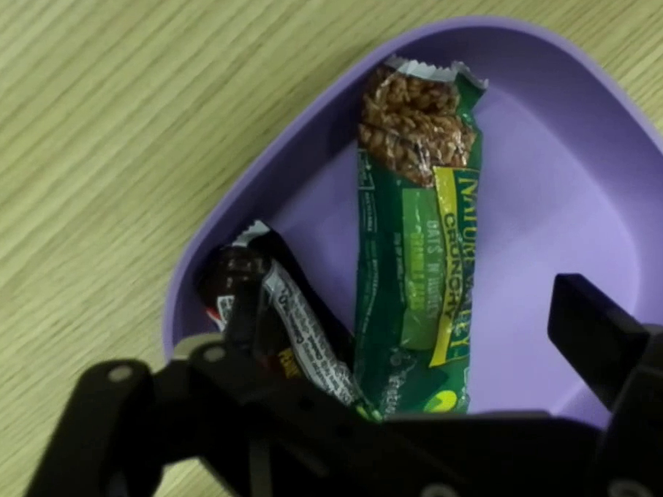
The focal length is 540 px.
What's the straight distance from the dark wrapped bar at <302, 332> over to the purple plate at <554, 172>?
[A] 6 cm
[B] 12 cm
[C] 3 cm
B

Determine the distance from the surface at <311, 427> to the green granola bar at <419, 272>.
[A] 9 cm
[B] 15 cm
A

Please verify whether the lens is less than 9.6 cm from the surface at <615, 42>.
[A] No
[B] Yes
A

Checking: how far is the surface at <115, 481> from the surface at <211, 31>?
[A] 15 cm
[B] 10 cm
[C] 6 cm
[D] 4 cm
A

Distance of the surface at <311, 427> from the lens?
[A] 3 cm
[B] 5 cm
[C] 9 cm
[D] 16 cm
C

